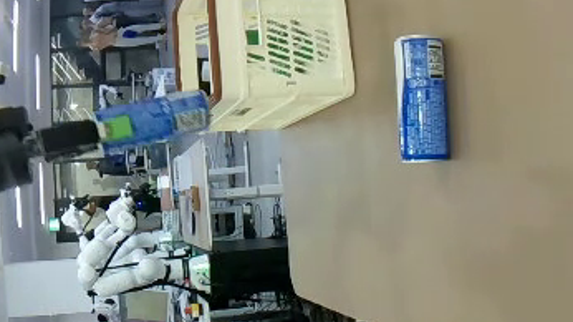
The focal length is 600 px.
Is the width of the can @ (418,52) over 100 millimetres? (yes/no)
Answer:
no
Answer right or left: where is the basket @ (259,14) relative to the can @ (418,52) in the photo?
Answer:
left
